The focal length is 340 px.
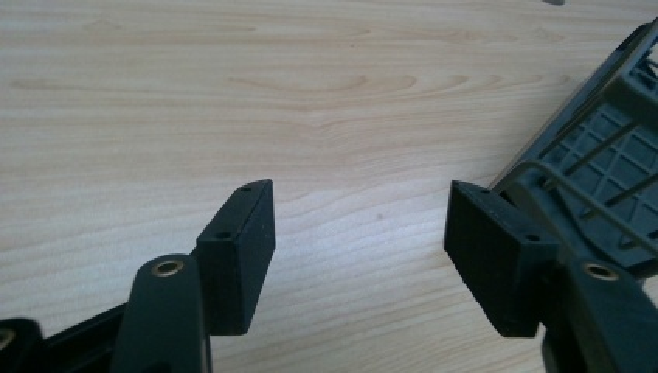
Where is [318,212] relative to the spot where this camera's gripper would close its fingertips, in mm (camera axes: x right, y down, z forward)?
(-15, 6, 73)

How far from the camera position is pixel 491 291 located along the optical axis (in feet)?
0.26

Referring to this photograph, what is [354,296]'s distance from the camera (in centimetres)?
16.5

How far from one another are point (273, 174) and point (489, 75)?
21.8cm

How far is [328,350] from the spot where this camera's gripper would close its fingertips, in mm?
76

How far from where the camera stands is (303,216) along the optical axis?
18.3 cm

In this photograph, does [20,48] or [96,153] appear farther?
[20,48]

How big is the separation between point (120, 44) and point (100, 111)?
62mm

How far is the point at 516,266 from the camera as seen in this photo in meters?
0.07

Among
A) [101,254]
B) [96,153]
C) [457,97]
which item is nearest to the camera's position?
[101,254]

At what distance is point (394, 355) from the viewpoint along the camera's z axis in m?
0.15

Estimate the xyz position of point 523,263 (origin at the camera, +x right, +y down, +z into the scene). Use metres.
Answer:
(0.041, 0.016, 0.070)

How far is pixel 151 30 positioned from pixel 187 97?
0.235 feet

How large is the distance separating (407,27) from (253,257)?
11.58 inches

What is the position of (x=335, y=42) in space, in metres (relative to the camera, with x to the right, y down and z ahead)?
(0.005, -0.117, 0.274)

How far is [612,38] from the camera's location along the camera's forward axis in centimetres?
38.7

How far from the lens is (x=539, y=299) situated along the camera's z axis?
7.1 centimetres

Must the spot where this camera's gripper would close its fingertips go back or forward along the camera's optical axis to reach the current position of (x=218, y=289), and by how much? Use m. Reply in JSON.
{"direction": "back", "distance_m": 0.040}

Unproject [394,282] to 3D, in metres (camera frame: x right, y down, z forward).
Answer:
(0.034, 0.049, 0.173)

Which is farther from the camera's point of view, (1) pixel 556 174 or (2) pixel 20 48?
(2) pixel 20 48

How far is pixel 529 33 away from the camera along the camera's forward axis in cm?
35.2

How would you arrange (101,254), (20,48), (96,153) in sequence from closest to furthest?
(101,254), (96,153), (20,48)

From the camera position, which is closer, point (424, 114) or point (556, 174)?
point (556, 174)

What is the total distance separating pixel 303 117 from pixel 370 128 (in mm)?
46

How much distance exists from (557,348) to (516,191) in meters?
0.12

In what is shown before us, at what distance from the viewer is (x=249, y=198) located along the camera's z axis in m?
0.09

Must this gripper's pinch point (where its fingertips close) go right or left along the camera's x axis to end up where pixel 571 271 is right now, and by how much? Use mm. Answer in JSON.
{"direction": "right", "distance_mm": 37}
